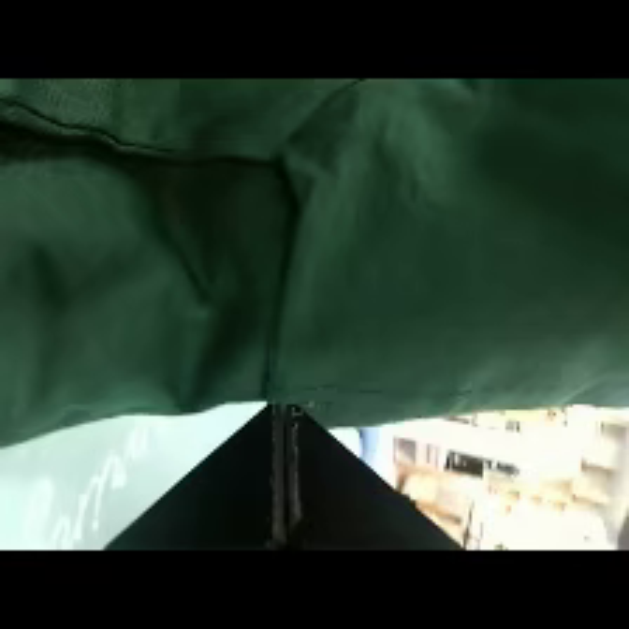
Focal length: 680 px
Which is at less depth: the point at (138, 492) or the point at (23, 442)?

point at (23, 442)

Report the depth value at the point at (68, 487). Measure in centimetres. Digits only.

23.5

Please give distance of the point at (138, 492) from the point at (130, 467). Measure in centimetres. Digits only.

1.6

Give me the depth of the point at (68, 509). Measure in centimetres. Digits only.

23.8

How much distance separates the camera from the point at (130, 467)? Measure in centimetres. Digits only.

27.2

